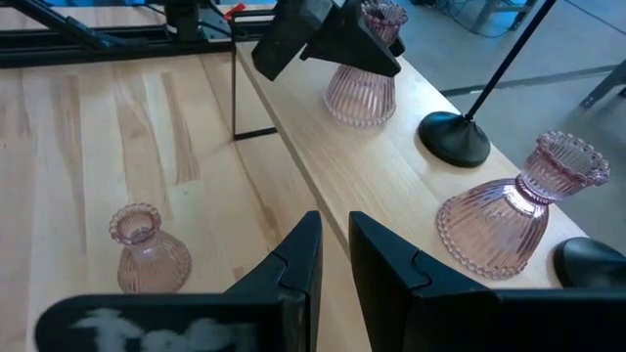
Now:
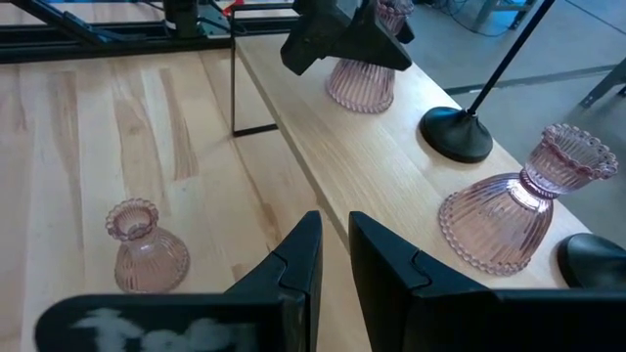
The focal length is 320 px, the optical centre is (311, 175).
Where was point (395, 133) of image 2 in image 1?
[394, 138]
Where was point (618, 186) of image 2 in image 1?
[619, 186]
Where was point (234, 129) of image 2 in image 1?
[235, 132]
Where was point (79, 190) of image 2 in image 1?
[82, 194]
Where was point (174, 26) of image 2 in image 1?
[175, 30]
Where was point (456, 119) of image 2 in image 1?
[454, 124]
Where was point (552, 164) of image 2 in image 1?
[546, 171]
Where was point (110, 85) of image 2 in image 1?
[112, 89]
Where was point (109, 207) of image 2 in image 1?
[112, 211]
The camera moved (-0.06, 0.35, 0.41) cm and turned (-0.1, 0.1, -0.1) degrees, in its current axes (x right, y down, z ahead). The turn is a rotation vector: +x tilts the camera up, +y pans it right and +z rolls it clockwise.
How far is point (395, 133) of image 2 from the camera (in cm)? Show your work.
Same point in image 1: (394, 138)
Lens distortion: small
Without the rotation = (394, 138) rotated by (0.1, -0.1, 0.1) degrees = (393, 138)
Disparity in y = 138 - 133 = 5 px, too small to triangulate
Estimated depth ≈ 29.1 cm
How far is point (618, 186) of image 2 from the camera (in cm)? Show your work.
Same point in image 1: (619, 186)
Lens distortion: small
Without the rotation = (619, 186) rotated by (0.1, -0.1, 0.1) degrees = (618, 186)
Disparity in x = 618 - 618 = 0 px, too small to triangulate
Estimated depth ≈ 190.7 cm
